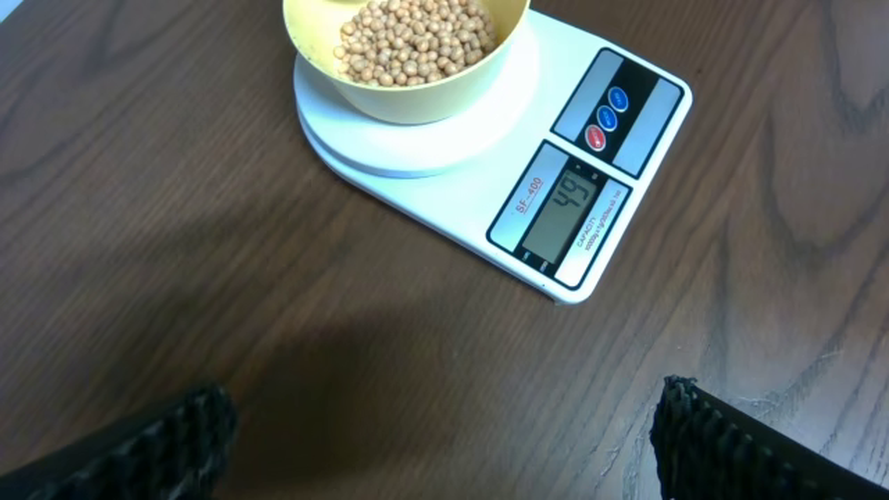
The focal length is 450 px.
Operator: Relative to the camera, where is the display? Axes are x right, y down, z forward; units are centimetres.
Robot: (6.8, -3.0, 24.3)
